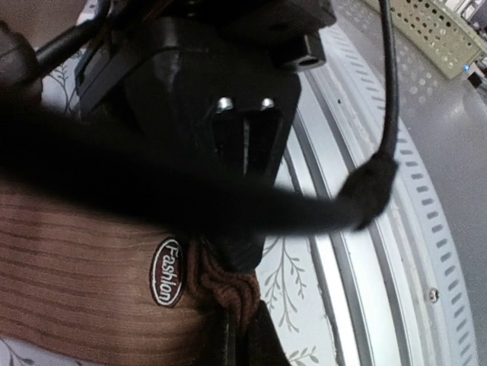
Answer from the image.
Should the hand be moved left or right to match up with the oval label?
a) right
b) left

b)

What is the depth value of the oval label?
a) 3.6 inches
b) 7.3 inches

a)

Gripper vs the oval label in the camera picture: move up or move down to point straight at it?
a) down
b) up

b)

